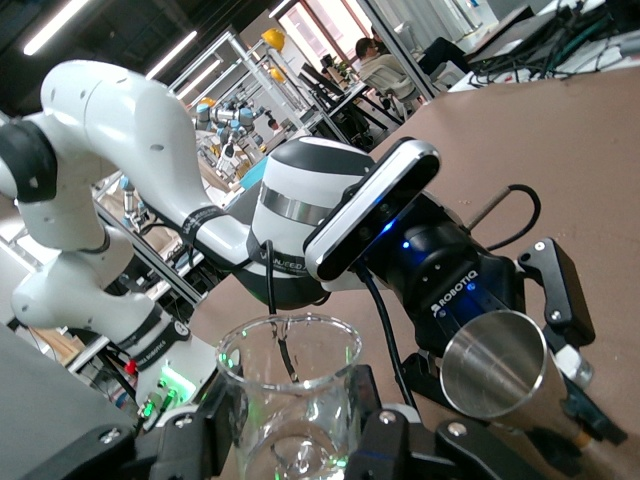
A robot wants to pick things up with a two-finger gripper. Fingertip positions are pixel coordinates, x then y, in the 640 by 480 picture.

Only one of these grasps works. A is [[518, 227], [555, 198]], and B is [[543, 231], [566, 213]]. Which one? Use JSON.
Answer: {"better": "A", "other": "misses"}

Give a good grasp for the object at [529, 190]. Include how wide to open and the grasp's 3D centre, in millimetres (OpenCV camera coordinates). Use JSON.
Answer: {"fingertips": [[521, 212], [540, 197]], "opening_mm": 27, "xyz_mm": [237, -42, 437]}

